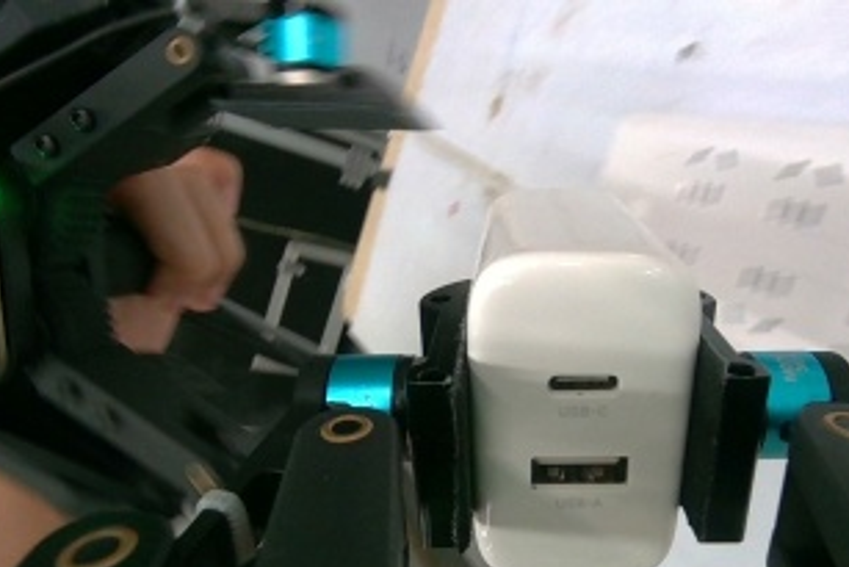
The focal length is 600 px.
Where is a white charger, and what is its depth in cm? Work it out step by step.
Pixel: (587, 305)
Endpoints: (471, 385), (689, 385)
Size in pixels = 689 - 471 = 218 px
True size ~ 3.1 cm
Distance = focal length * true size / size in pixels = 600 * 3.1 / 218 = 8.5 cm
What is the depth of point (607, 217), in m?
0.097
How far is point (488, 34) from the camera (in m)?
0.451
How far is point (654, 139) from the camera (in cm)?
25.9
